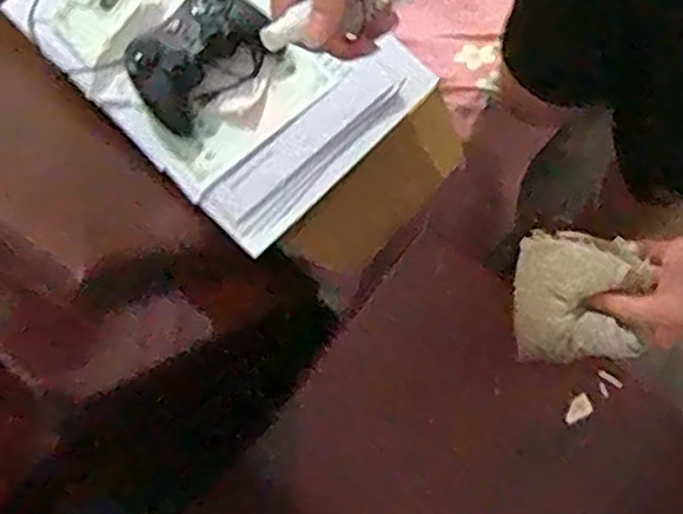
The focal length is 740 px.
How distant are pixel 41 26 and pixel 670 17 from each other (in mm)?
643

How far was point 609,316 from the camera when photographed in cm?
51.1

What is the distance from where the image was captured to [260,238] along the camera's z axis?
2.434ft

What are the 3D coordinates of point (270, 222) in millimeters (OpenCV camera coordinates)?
(-66, -36, 744)

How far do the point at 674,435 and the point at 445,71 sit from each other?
0.520 meters

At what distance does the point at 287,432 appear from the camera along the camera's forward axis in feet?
2.650

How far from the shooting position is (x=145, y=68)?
0.730 metres

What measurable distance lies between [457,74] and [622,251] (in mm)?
478

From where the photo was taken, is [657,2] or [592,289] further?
[657,2]

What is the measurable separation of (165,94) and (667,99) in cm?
50.1

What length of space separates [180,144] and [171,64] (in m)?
0.078

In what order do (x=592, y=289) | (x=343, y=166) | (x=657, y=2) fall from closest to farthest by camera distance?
(x=592, y=289) → (x=657, y=2) → (x=343, y=166)

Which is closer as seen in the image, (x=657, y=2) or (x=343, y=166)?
(x=657, y=2)

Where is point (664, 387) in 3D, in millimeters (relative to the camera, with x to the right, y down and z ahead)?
(365, 145, 796)

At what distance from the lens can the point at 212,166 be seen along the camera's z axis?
0.751 metres

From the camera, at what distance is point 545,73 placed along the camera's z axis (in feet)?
2.509

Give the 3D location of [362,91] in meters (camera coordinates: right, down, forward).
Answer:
(0.025, -0.172, 0.756)

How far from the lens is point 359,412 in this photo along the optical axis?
2.697ft

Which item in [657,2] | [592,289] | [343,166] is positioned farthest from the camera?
[343,166]

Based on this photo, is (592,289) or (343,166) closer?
(592,289)

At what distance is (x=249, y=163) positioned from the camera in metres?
0.752

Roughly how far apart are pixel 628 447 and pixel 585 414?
0.295ft

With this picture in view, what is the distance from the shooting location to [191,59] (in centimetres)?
73.2
